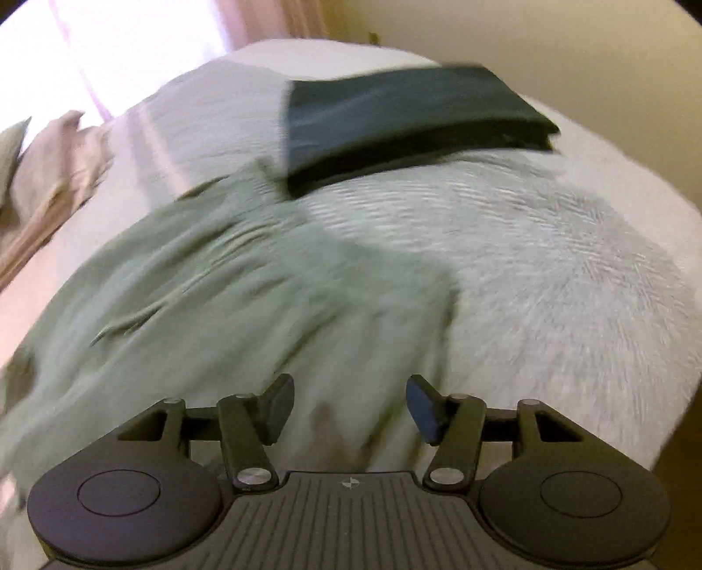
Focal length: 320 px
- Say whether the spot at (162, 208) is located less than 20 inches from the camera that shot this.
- yes
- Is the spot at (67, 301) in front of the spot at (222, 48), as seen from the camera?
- yes
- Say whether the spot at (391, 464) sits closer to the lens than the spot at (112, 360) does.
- yes
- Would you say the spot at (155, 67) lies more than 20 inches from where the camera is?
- yes
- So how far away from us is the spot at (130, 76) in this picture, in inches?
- 40.1 inches
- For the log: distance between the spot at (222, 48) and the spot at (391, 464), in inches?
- 71.0 inches
